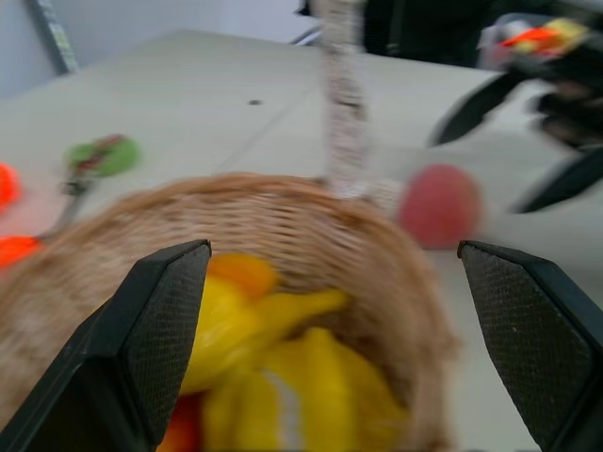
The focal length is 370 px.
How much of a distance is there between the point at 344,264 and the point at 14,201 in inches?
13.55

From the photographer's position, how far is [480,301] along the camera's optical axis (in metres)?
0.094

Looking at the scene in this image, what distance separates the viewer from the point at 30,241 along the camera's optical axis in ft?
1.027

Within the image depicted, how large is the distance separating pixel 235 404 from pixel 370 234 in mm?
104

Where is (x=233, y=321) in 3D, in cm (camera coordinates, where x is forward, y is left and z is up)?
(19.3, 3.6, -4.9)

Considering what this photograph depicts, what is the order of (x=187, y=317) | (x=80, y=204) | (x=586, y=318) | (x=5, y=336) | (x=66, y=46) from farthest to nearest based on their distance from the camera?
(x=66, y=46) → (x=80, y=204) → (x=5, y=336) → (x=187, y=317) → (x=586, y=318)

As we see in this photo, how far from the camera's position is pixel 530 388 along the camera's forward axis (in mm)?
72

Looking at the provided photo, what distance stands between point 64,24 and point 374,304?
3.205 ft

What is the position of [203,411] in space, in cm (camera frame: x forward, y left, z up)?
(17.6, 4.7, -8.9)

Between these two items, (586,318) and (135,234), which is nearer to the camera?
(586,318)

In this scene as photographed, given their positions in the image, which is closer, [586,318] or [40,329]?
[586,318]

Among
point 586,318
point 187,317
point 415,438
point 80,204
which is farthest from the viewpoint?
point 80,204

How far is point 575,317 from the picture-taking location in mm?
62

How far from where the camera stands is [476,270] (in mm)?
97

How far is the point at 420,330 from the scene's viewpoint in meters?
0.154

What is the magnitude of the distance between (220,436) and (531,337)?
0.464 feet

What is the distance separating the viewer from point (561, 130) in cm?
24.7

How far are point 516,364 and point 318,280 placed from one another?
0.159m

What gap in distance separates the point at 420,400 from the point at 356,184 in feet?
0.350

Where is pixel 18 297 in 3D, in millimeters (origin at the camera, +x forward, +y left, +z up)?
(180, 139, -35)

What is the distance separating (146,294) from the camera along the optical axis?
6.8cm

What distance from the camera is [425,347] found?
5.56 inches

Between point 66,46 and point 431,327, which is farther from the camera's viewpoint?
point 66,46
